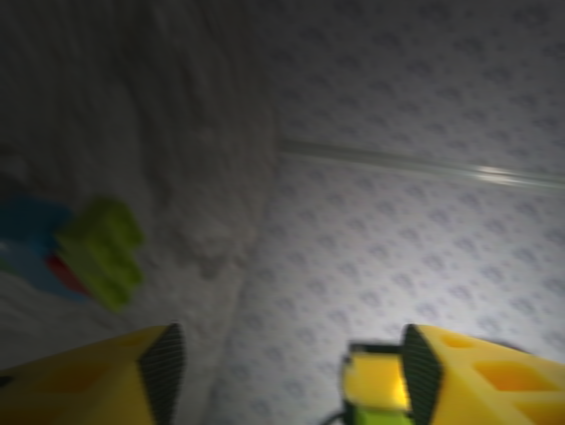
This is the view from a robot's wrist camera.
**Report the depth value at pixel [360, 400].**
About 0.180 m

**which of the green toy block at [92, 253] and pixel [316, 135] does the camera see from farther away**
Pixel [316, 135]

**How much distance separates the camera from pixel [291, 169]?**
About 0.963 m

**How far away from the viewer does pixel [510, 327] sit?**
About 0.747 m

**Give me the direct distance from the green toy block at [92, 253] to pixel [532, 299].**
About 0.885 m

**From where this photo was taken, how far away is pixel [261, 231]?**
About 0.915 m

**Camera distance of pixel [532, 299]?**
About 0.758 m

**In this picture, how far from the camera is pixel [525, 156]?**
About 0.773 m

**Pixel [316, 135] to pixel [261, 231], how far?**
About 0.291 m

